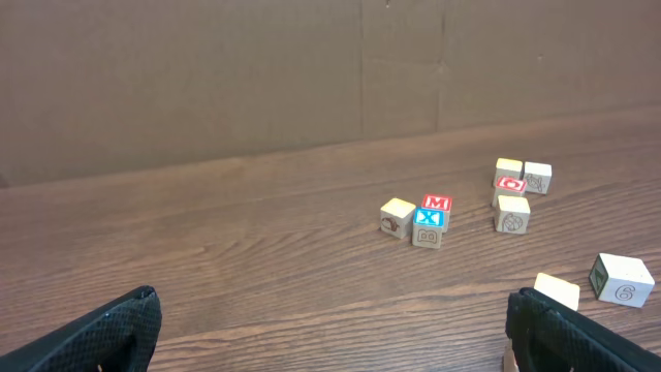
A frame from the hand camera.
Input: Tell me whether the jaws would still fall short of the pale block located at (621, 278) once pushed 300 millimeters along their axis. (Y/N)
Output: N
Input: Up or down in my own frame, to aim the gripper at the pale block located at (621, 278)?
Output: Shift down.
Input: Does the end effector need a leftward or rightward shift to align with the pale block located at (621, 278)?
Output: Easy: right.
